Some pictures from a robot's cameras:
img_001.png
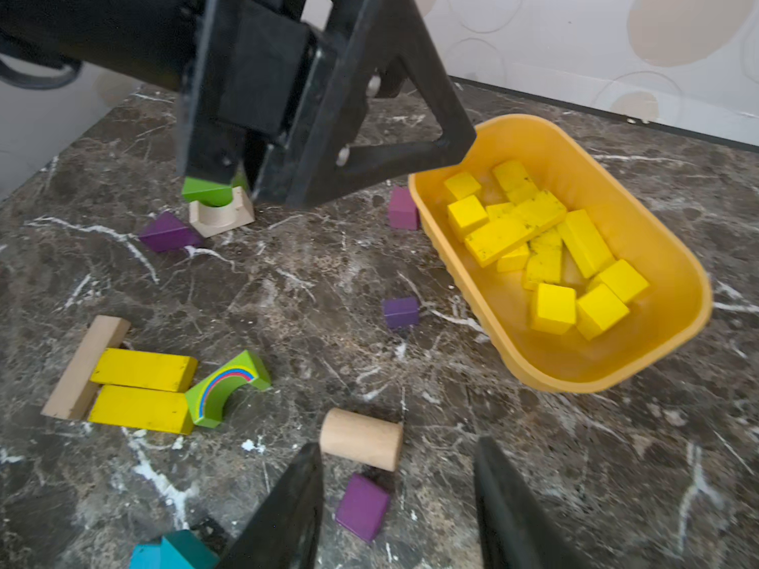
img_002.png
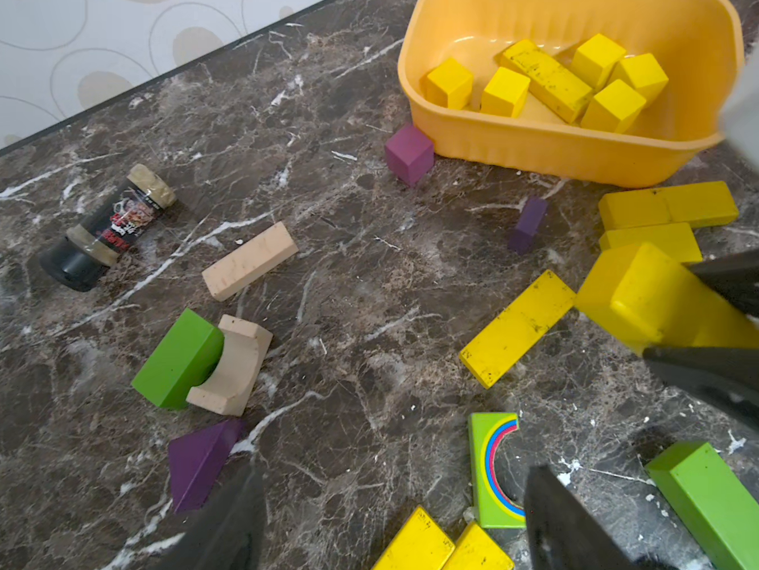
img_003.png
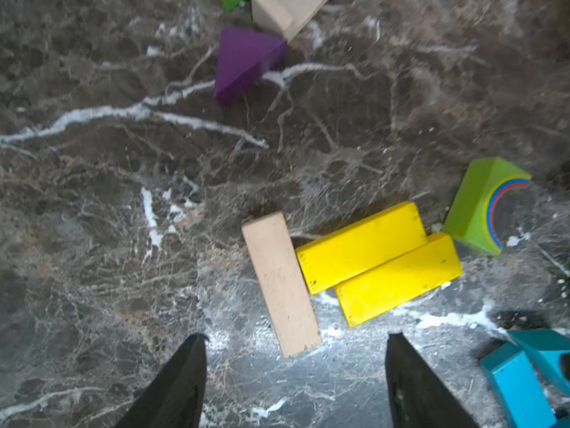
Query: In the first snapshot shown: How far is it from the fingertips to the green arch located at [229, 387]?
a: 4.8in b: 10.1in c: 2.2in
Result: b
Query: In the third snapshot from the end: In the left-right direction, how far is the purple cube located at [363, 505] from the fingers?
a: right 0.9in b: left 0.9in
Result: b
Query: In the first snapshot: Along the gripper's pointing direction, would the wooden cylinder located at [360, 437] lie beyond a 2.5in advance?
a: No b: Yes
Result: b
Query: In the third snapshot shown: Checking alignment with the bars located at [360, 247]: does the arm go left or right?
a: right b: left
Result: a
